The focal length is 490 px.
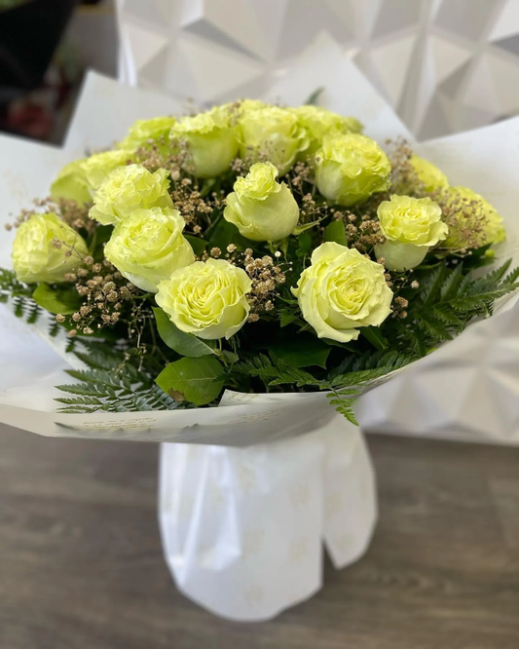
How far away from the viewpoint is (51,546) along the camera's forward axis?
79 centimetres

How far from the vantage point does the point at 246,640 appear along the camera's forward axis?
2.28ft

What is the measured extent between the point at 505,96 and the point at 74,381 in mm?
713

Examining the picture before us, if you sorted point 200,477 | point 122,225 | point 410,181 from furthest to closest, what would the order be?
point 200,477 → point 410,181 → point 122,225

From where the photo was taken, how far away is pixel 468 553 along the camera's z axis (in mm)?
783

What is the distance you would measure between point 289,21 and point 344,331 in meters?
0.58

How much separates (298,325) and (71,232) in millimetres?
232

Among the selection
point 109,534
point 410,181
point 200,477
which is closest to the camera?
point 410,181

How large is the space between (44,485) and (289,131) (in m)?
0.75

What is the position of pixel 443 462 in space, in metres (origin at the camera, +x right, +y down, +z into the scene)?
(0.35, 0.26, 0.94)

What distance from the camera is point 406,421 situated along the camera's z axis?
0.99 metres

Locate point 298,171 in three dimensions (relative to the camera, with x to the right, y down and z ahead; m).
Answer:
(0.04, -0.14, 0.46)

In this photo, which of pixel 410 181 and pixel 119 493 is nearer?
pixel 410 181

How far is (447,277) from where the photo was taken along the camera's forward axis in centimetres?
46

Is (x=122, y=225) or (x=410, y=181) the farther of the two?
(x=410, y=181)

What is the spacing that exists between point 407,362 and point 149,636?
1.89 feet

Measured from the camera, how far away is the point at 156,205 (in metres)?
0.42

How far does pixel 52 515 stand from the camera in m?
0.84

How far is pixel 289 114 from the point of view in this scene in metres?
0.48

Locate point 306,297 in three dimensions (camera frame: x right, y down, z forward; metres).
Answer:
(0.03, -0.02, 0.36)

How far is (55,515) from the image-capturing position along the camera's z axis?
836 mm

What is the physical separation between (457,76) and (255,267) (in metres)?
0.56
